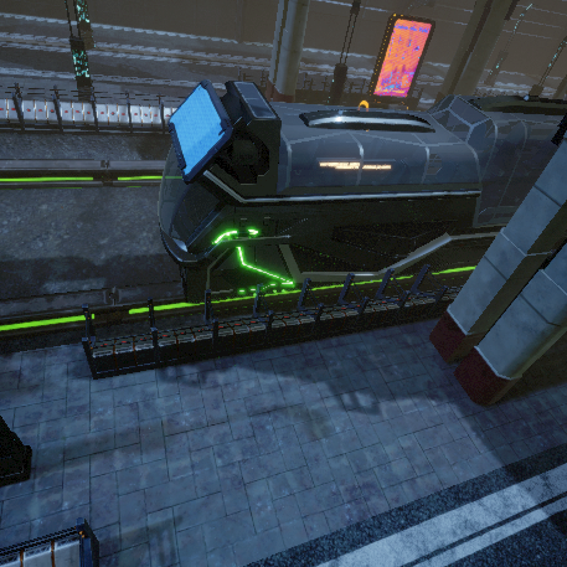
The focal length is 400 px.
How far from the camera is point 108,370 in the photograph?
826cm

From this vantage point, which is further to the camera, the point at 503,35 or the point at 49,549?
the point at 503,35

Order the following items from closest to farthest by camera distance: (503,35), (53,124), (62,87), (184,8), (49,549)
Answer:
(49,549), (53,124), (62,87), (184,8), (503,35)

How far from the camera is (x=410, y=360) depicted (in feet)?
32.5

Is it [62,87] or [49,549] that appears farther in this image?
[62,87]

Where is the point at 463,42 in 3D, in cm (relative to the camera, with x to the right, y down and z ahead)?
(990, -1317, 2125)

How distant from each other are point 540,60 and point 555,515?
4326cm

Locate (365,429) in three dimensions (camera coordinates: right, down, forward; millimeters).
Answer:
(1762, 3114, 8381)

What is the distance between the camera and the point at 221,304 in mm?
11436

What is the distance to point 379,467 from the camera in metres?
7.86

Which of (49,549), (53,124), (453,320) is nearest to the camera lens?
(49,549)

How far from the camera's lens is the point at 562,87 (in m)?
23.5

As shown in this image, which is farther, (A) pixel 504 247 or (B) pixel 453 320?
(B) pixel 453 320

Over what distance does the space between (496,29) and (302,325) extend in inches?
784

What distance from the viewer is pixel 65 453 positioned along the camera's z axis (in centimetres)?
722

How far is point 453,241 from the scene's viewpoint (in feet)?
36.7

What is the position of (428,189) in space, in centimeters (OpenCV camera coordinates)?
(355, -229, 950)

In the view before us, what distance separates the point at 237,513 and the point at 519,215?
760 cm

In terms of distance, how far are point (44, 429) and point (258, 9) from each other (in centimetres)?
2905

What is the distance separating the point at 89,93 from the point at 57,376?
13.0 metres

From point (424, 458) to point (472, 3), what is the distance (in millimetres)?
36411

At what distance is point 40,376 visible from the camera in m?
8.18

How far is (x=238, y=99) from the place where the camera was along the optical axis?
7.91 meters
